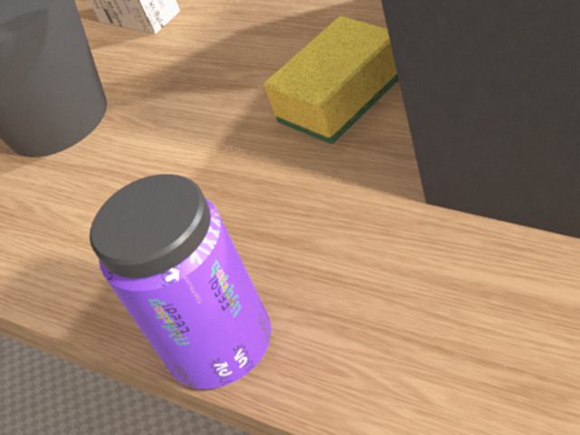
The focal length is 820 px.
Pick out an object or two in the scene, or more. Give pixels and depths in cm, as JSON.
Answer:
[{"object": "jar", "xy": [181, 279], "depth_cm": 42.6}, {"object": "sponge", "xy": [333, 80], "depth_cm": 61.1}]

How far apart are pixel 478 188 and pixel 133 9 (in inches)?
17.03

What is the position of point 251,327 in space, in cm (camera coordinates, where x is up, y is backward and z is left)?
(-6.5, -48.3, 2.3)

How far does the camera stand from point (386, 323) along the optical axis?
0.500 m

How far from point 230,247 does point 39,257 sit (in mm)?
235

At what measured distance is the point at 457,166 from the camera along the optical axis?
1.681 ft

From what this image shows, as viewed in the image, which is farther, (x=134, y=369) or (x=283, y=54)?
(x=283, y=54)

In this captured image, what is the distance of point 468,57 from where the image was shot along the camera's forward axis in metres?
0.442

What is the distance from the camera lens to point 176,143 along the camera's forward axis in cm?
67.9

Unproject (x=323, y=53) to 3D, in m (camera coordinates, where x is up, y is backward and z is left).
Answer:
(0.127, -0.638, -0.026)

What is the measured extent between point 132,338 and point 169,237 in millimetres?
152

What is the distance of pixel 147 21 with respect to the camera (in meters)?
0.799

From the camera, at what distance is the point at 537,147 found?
46.5 centimetres

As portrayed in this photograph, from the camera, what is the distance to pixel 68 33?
66.1 centimetres

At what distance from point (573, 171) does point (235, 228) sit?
240 mm

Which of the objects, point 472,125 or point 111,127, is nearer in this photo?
point 472,125

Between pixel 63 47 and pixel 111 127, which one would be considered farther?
pixel 111 127

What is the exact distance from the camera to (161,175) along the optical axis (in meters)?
0.456
